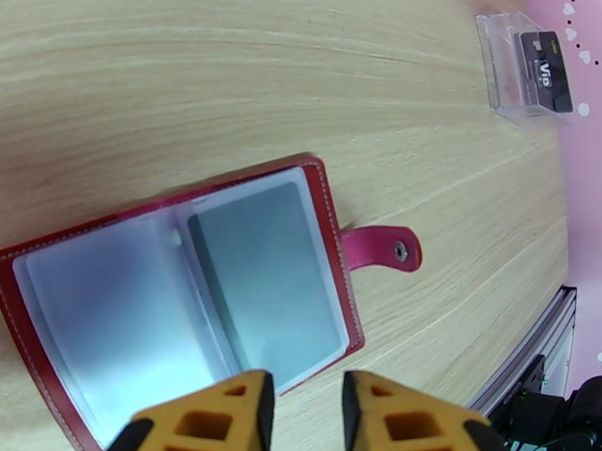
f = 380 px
- Would telling the robot to swing its gripper rightward in the camera frame send it away from it or toward it, with respect to the thin credit card at <545, 68>?
A. away from it
B. toward it
- B
- If you covered the half of the photo that does show the thin credit card at <545, 68>, which half would stay visible, left or right?
A. left
B. right
- A
